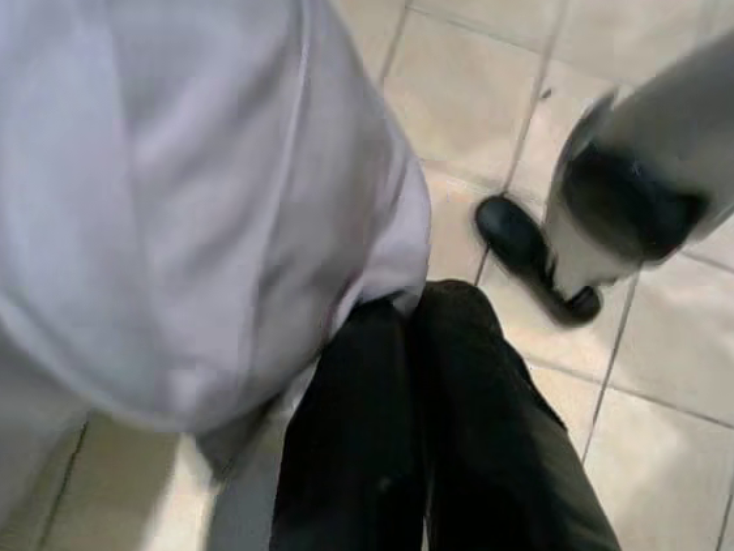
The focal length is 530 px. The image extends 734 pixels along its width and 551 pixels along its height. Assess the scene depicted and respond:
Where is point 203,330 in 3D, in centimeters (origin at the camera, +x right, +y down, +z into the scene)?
(-2.0, 0.7, 6.4)

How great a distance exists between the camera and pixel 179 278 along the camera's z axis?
62 millimetres

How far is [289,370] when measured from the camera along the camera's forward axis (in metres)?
0.07

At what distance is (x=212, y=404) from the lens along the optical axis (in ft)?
0.21

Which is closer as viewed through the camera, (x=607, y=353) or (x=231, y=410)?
(x=231, y=410)

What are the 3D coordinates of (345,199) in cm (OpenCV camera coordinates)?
(-0.3, -1.1, 7.4)

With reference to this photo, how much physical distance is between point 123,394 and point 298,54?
0.156ft

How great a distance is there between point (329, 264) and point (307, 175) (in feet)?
0.04

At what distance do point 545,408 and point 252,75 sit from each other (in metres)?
0.05

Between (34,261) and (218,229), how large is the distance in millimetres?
22

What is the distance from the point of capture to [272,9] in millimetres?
64

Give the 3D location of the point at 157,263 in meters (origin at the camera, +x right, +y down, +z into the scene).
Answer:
(-0.024, -0.001, 0.061)

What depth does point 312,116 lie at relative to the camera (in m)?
0.07

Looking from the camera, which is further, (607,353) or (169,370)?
(607,353)

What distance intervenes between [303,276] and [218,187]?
16 millimetres

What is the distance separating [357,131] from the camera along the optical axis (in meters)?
0.08

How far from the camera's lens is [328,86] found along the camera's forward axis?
71 millimetres

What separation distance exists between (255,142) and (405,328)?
0.03 metres

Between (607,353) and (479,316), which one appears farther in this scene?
(607,353)

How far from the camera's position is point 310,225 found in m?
0.07

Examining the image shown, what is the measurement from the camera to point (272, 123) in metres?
0.07
